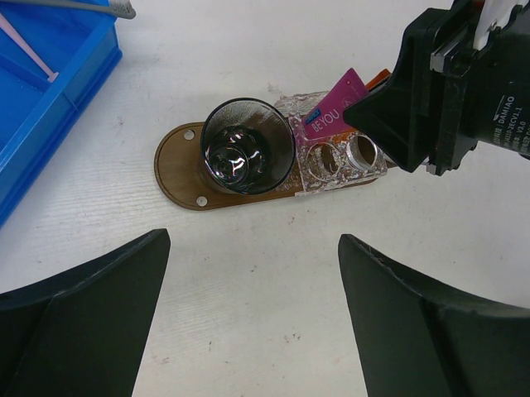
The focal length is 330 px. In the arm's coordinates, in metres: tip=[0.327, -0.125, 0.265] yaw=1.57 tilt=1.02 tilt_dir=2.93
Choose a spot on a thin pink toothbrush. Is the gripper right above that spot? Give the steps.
Thin pink toothbrush: pixel (25, 50)
Where the gripper would land: (194, 236)
Gap right in the picture ≈ -0.180 m
Gap up in the picture ≈ 0.189 m
Picture right, in the arm's axes = (cos(yaw), sin(yaw)) = (cos(1.57), sin(1.57)) = (0.001, 1.000)
Picture up, in the arm's axes = (-sin(yaw), cos(yaw)) = (-1.000, 0.001)
Move = gap right × picture right + gap up × picture up = -0.180 × (0.001, 1.000) + 0.189 × (-1.000, 0.001) = (-0.189, -0.180) m
Goal = tip + move = (0.327, -0.125) + (-0.189, -0.180) = (0.138, -0.305) m
Length of the move = √((-0.189)² + (-0.180)²) = 0.261 m
Lined up (within 0.02 m)? 0.261 ≥ 0.02, so no
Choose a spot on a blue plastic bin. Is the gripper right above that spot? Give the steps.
Blue plastic bin: pixel (50, 91)
Where the gripper would land: (194, 236)
Gap right in the picture ≈ -0.134 m
Gap up in the picture ≈ 0.122 m
Picture right, in the arm's axes = (cos(yaw), sin(yaw)) = (cos(1.57), sin(1.57)) = (0.001, 1.000)
Picture up, in the arm's axes = (-sin(yaw), cos(yaw)) = (-1.000, 0.001)
Move = gap right × picture right + gap up × picture up = -0.134 × (0.001, 1.000) + 0.122 × (-1.000, 0.001) = (-0.122, -0.134) m
Goal = tip + move = (0.327, -0.125) + (-0.122, -0.134) = (0.205, -0.259) m
Length of the move = √((-0.122)² + (-0.134)²) = 0.181 m
Lined up (within 0.02 m)? 0.181 ≥ 0.02, so no
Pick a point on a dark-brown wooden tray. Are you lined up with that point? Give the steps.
Dark-brown wooden tray: pixel (177, 161)
Where the gripper would land: (194, 236)
Gap right in the picture ≈ -0.023 m
Gap up in the picture ≈ 0.082 m
Picture right, in the arm's axes = (cos(yaw), sin(yaw)) = (cos(1.57), sin(1.57)) = (0.001, 1.000)
Picture up, in the arm's axes = (-sin(yaw), cos(yaw)) = (-1.000, 0.001)
Move = gap right × picture right + gap up × picture up = -0.023 × (0.001, 1.000) + 0.082 × (-1.000, 0.001) = (-0.082, -0.023) m
Goal = tip + move = (0.327, -0.125) + (-0.082, -0.023) = (0.245, -0.148) m
Length of the move = √((-0.082)² + (-0.023)²) = 0.085 m
Lined up (within 0.02 m)? 0.085 ≥ 0.02, so no
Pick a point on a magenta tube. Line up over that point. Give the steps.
Magenta tube: pixel (331, 112)
Where the gripper would land: (194, 236)
Gap right in the picture ≈ 0.105 m
Gap up in the picture ≈ 0.113 m
Picture right, in the arm's axes = (cos(yaw), sin(yaw)) = (cos(1.57), sin(1.57)) = (0.001, 1.000)
Picture up, in the arm's axes = (-sin(yaw), cos(yaw)) = (-1.000, 0.001)
Move = gap right × picture right + gap up × picture up = 0.105 × (0.001, 1.000) + 0.113 × (-1.000, 0.001) = (-0.113, 0.105) m
Goal = tip + move = (0.327, -0.125) + (-0.113, 0.105) = (0.214, -0.020) m
Length of the move = √((-0.113)² + 0.105²) = 0.154 m
Lined up before the move (within 0.02 m)? 0.154 ≥ 0.02, so no
